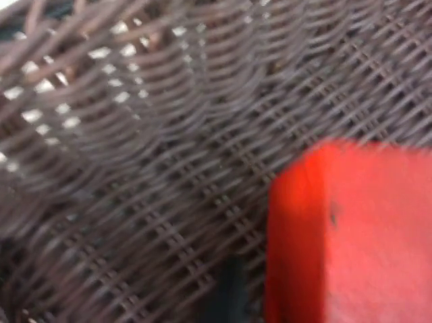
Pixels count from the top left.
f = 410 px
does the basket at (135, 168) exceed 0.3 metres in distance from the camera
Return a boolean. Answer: false
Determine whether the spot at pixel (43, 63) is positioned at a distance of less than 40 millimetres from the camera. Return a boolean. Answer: false
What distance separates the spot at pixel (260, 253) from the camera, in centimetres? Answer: 14.1
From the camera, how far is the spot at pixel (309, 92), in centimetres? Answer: 16.2
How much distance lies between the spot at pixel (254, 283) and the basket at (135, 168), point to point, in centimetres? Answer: 5.6
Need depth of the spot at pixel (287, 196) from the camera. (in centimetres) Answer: 11.7
